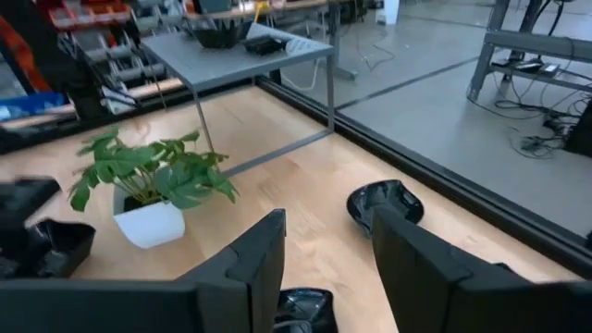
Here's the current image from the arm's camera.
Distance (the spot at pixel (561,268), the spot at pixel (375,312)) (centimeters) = 20.3
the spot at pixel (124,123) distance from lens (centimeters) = 64.1
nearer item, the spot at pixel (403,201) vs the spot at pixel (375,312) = spot at pixel (375,312)
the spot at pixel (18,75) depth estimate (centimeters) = 201.7
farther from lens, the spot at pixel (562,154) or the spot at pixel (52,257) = spot at pixel (562,154)
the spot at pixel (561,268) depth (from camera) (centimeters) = 30.5
